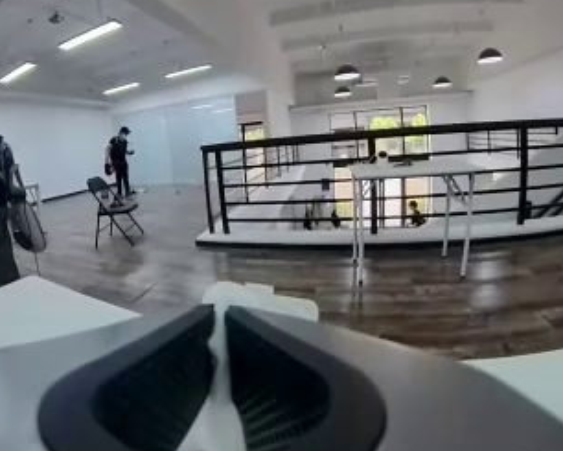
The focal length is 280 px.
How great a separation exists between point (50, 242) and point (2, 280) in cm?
175.1

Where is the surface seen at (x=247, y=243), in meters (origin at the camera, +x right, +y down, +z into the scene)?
(-0.317, 0.179, 2.643)

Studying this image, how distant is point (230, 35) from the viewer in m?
2.776

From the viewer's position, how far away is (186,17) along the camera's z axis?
1.801m

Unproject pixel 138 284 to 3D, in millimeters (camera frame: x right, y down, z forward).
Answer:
(-1065, 487, 1957)

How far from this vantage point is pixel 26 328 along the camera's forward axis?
12.51 inches

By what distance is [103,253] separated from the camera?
8.139 feet

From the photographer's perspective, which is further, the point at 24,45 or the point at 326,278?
the point at 24,45

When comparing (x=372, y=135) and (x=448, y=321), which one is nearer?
(x=448, y=321)

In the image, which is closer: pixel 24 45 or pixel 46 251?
pixel 46 251

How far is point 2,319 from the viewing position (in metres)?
0.320

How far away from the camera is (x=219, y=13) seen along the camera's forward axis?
2.427 metres

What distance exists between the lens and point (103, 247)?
8.670ft

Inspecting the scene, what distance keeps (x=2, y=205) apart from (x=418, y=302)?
100.66 inches

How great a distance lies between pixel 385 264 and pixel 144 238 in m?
2.474

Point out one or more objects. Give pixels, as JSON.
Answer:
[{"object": "thin white sheet", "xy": [205, 444]}]

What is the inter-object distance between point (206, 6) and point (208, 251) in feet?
8.009

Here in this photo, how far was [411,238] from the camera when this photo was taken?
235.1cm
